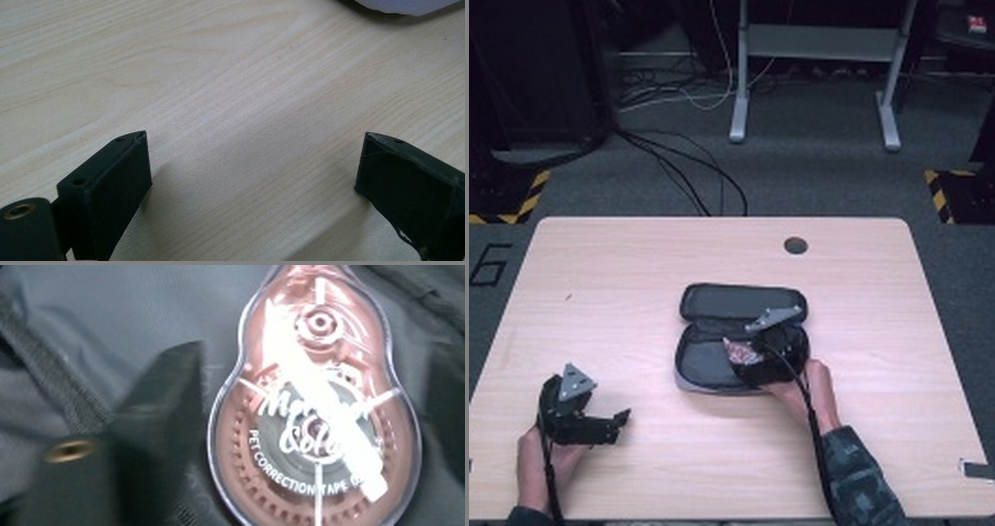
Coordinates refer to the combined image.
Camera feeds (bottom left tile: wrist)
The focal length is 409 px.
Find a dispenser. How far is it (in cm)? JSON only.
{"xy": [308, 352], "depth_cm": 8.9}
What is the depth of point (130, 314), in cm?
12.3
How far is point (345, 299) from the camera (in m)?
0.10
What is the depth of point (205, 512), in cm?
8.3
